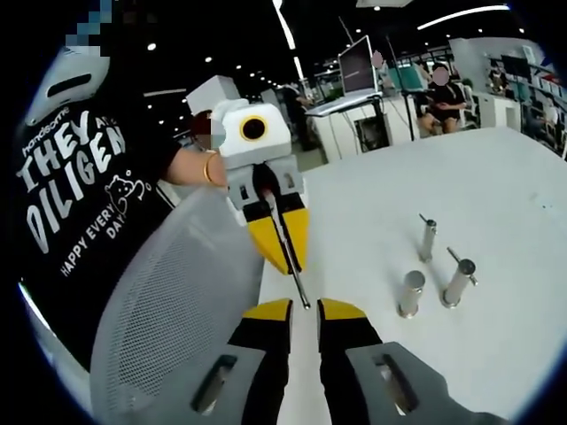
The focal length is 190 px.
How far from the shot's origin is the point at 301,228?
14.3 centimetres

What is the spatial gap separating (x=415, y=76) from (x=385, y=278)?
1833mm

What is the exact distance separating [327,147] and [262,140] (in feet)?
6.68

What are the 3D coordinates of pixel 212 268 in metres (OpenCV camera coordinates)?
(-0.137, 0.086, 0.282)

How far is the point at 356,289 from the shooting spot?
0.21 meters

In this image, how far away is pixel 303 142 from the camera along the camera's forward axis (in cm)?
364.1

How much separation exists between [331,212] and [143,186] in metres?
0.34

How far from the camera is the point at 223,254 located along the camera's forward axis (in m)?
0.32

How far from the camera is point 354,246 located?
0.28m

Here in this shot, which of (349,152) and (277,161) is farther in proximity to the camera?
(349,152)

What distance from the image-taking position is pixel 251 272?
0.35 m

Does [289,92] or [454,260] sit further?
[289,92]

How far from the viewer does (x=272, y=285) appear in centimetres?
27.1

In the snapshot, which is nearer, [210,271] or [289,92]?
[210,271]

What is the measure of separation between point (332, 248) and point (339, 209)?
0.10 metres

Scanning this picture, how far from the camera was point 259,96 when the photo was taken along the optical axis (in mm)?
4019

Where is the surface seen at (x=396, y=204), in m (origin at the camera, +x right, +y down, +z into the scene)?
(0.186, -0.021, 0.311)

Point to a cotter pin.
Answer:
(299, 285)
